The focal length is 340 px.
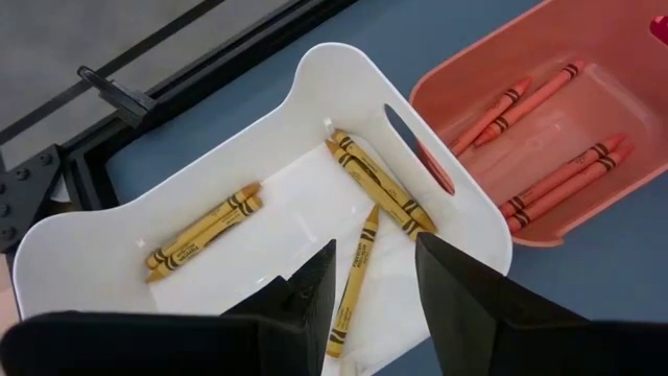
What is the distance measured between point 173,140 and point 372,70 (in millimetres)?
179

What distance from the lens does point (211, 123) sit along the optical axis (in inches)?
10.40

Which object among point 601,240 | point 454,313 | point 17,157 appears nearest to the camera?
point 454,313

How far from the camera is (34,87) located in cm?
147.5

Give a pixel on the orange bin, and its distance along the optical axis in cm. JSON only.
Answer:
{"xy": [616, 102], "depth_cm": 21.3}

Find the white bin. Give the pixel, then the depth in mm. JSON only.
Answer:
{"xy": [312, 85], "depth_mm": 186}

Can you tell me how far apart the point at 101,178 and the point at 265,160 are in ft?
0.454

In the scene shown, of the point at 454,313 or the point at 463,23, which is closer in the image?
the point at 454,313

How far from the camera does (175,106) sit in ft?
0.866

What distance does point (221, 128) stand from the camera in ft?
0.858

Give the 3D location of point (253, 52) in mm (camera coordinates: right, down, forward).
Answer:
(-66, -108, 263)

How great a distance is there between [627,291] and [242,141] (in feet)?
0.756

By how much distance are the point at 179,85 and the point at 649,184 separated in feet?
1.059

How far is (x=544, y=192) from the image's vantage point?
0.201 m

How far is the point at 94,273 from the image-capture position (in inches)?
7.37

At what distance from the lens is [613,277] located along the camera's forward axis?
0.188 m

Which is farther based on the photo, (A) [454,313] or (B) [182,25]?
(B) [182,25]

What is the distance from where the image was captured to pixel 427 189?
0.622 feet

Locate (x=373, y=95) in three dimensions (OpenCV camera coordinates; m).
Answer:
(0.019, -0.050, 0.176)
